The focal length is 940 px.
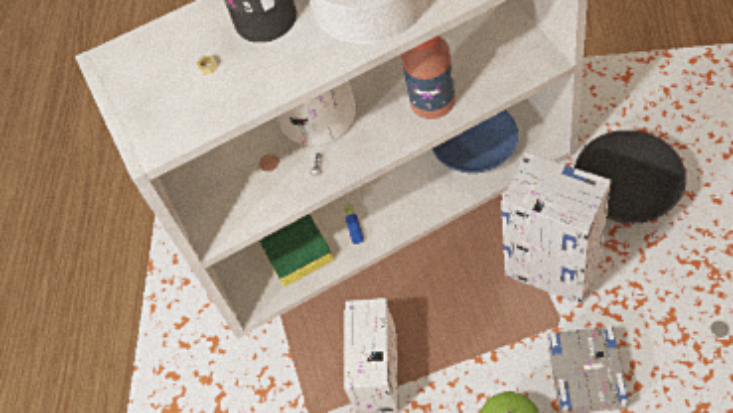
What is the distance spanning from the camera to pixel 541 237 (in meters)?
0.960

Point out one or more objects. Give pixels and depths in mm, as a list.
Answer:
- box [370, 358]: 957 mm

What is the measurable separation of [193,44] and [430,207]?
37.9 cm

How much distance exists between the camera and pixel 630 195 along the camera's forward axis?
1103mm

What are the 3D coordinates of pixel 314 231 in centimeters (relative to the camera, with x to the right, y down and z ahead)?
(-6.0, 2.8, 110.2)

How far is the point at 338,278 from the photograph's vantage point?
109.8 centimetres

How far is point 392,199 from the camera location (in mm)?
1141

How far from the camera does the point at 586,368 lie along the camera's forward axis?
98.0 centimetres

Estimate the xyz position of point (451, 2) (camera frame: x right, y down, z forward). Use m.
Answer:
(0.079, -0.188, 0.853)

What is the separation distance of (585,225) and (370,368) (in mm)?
256

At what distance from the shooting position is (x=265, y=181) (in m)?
0.982

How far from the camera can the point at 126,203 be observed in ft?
7.775

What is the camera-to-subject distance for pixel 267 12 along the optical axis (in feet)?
2.725

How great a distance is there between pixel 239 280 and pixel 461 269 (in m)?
0.261
